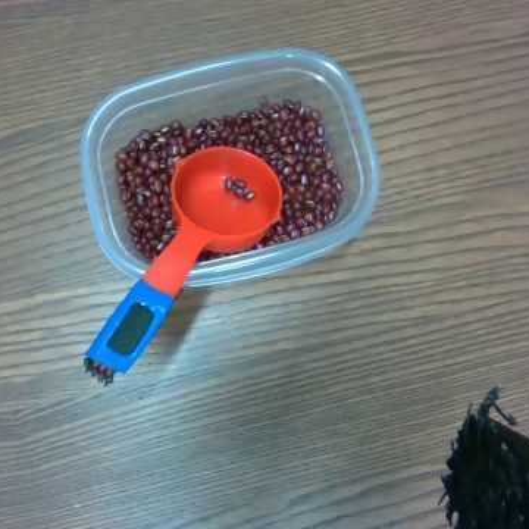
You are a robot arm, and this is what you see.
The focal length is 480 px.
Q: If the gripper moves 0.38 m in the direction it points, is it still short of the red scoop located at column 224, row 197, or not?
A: no
